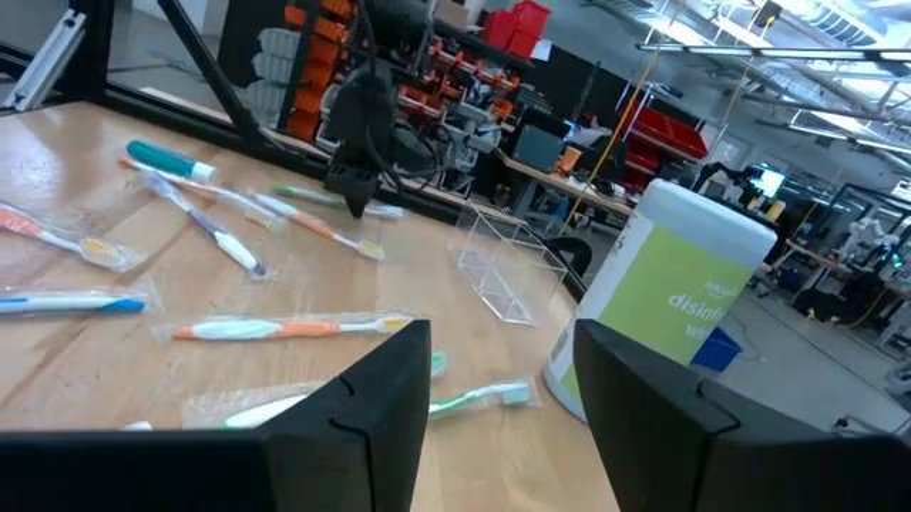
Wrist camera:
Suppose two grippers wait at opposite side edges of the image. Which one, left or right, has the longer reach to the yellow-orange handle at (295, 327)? right
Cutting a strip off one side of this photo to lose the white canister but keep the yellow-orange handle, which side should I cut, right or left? right
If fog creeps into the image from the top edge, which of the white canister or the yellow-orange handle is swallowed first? the white canister
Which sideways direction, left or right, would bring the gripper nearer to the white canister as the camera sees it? right
